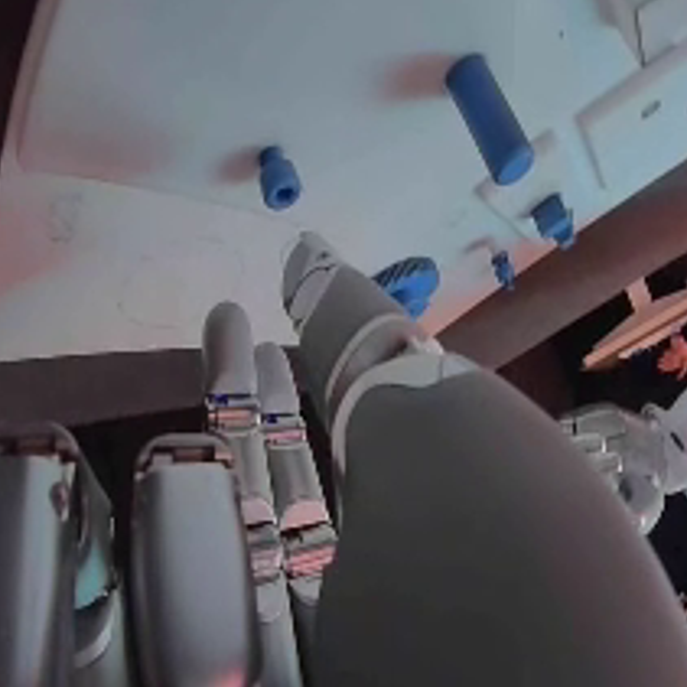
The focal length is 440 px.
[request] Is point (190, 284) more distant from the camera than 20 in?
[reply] no
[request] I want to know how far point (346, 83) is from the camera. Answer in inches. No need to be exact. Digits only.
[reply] 6
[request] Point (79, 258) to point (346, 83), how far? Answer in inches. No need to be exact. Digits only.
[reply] 5
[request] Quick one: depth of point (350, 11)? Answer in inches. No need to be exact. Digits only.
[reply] 5
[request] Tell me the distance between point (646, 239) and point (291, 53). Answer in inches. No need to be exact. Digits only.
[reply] 20
